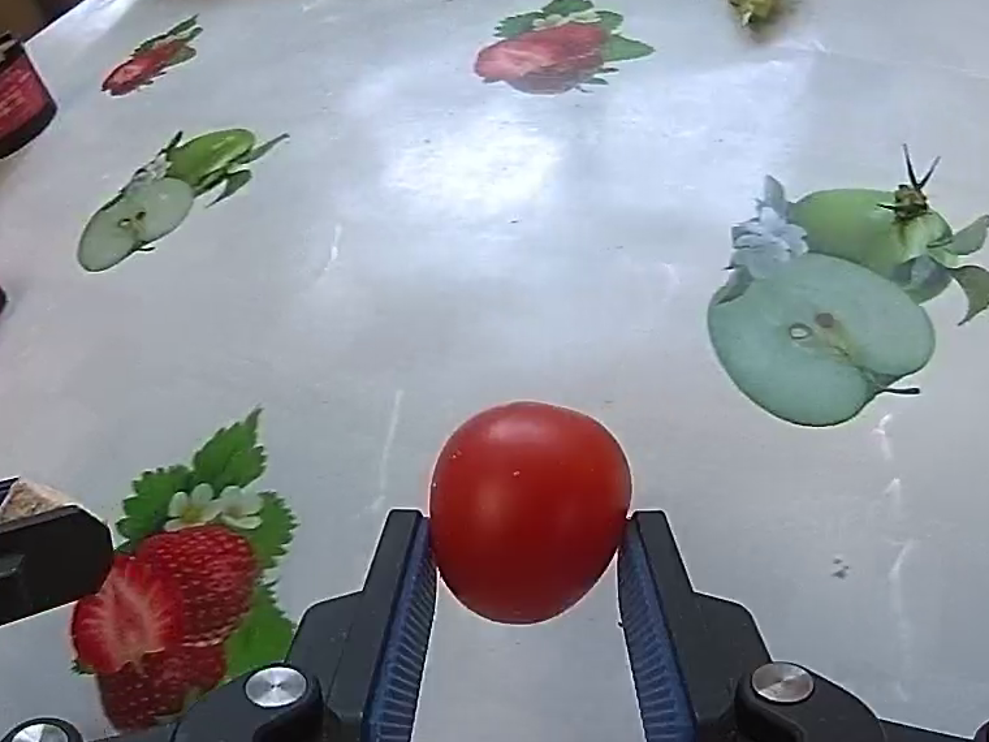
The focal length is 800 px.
(1) To grasp the red tomato at <532, 486>, what opening width is needed?
Solution: 3 cm
(2) From the camera, how far is the red tomato at <532, 486>?
a: 11 cm
b: 24 cm
c: 7 cm
d: 16 cm
Solution: a
